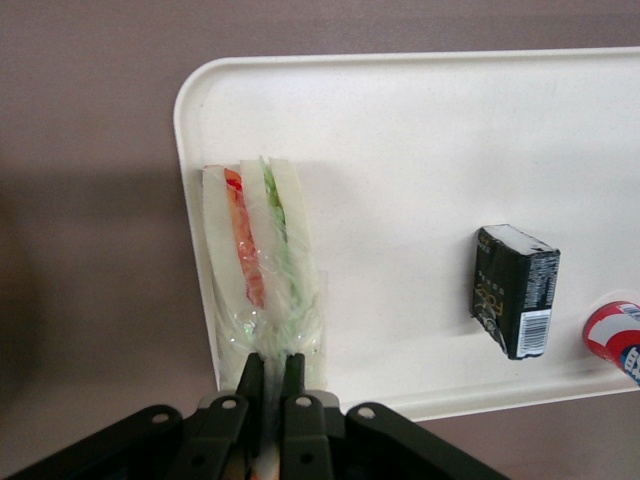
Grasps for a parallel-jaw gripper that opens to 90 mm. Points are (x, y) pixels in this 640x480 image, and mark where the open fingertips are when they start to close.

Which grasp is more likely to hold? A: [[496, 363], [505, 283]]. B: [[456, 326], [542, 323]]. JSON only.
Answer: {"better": "B", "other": "finger_hits_object"}

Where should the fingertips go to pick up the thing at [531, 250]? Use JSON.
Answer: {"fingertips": [[492, 342], [519, 225]]}

